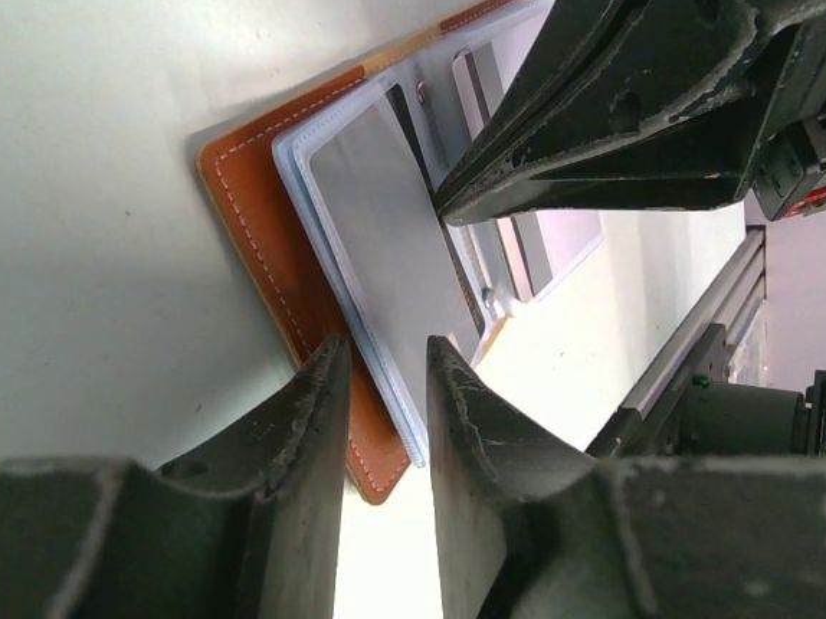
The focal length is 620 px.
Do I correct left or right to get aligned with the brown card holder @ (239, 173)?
left
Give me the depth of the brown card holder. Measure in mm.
132
